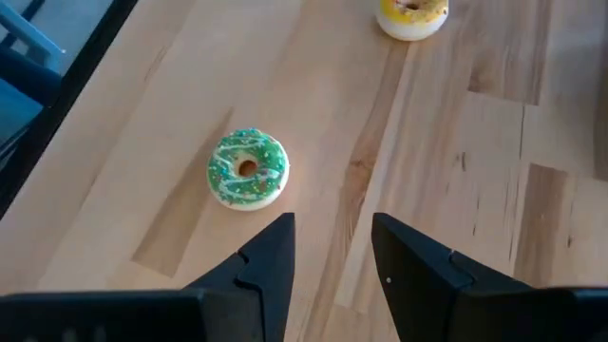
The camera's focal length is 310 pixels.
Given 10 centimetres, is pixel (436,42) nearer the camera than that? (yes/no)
No.

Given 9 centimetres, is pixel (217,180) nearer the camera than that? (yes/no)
No.

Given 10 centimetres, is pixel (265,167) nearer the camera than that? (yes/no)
No.

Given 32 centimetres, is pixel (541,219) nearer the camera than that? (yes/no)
Yes.

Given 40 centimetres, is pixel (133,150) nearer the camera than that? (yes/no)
Yes.

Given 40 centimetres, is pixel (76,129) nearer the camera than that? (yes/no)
Yes.

